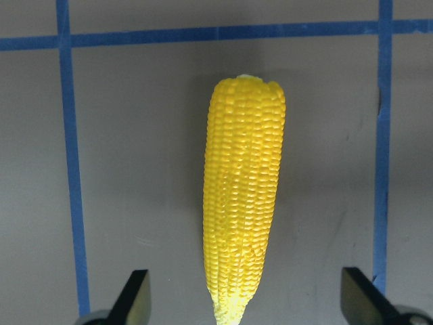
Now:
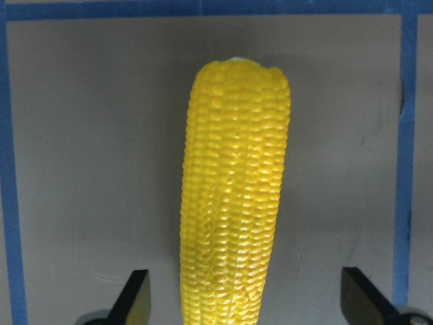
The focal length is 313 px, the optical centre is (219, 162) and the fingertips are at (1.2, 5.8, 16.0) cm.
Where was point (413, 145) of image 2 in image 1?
[389, 139]
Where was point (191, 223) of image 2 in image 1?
[211, 197]
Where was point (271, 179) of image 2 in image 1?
[270, 165]
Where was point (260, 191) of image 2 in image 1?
[261, 174]
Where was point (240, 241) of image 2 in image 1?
[247, 210]
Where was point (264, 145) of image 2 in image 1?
[264, 140]
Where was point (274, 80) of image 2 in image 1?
[271, 92]
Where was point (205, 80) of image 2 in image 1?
[220, 92]
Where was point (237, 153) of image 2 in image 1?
[244, 146]
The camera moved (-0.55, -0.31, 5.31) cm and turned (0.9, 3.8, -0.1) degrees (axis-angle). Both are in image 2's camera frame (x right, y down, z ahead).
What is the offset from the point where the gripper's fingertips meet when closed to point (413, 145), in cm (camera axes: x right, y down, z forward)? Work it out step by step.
Same point in image 1: (389, 139)
Lens distortion: small
Without the rotation = (389, 139) rotated by (-0.9, -3.8, 0.1) degrees = (363, 145)
Shift in x = 363 - 413 = -50 px
Pixels from centre = 363 - 219 = 144 px
Depth = (focal length * move right - pixels from centre * move ahead) / shift = (313 * (-0.55) - 144 * 5.31) / (-50) = (-172.15 - 764.64) / (-50) = -936.79 / (-50) = 18.7 cm
Right of the camera = (x - centre x) * depth / focal length = (413 - 219) * 18.7 / 313 = 11.6 cm
Down from the camera = (y - centre y) * depth / focal length = (145 - 162) * 18.7 / 313 = -1.0 cm
From the fingertips = (right, down, depth) - fingertips = (11.6, -1.0, 18.7) - (1.2, 5.8, 16.0) = (10.4, -6.8, 2.7) cm
Between the fingers? no
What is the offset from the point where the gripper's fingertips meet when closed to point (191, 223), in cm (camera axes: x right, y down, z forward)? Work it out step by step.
Same point in image 1: (211, 197)
Lens distortion: small
Without the rotation = (211, 197) rotated by (-0.9, -3.8, 0.1) degrees = (190, 202)
Shift in y = 202 - 223 = -21 px
Pixels from centre = 202 - 162 = 40 px
Depth = (focal length * move down - pixels from centre * move ahead) / shift = (313 * (-0.31) - 40 * 5.31) / (-21) = (-97.03 - 212.4) / (-21) = -309.43 / (-21) = 14.7 cm
Right of the camera = (x - centre x) * depth / focal length = (191 - 219) * 14.7 / 313 = -1.3 cm
Down from the camera = (y - centre y) * depth / focal length = (223 - 162) * 14.7 / 313 = 2.9 cm
From the fingertips = (right, down, depth) - fingertips = (-1.3, 2.9, 14.7) - (1.2, 5.8, 16.0) = (-2.5, -2.9, -1.3) cm
Between the fingers? no
